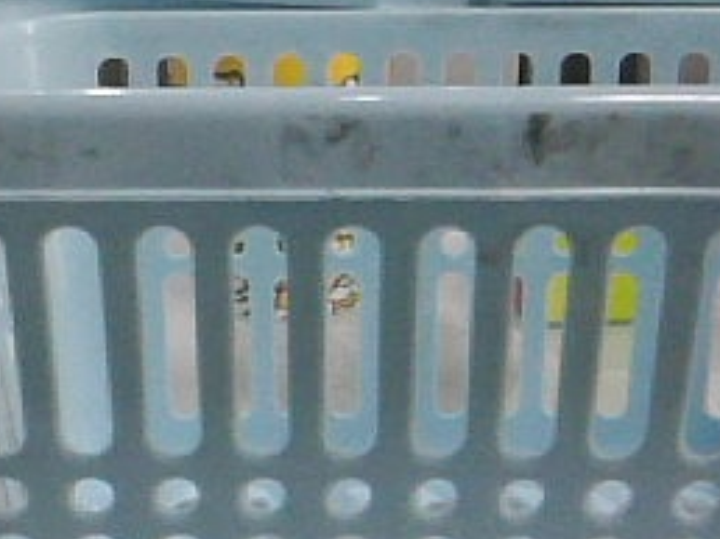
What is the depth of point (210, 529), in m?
0.307
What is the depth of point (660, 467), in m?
0.297
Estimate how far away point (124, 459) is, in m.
0.299
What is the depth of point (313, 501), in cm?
30.4
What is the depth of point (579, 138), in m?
0.246
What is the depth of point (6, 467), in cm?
30.0
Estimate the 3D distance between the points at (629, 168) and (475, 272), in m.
0.041
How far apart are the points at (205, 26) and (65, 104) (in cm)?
21.8
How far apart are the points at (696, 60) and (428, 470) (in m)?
0.222
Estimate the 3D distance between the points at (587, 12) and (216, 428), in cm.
23.1
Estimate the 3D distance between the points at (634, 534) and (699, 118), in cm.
10.0
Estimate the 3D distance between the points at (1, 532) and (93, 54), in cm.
20.3
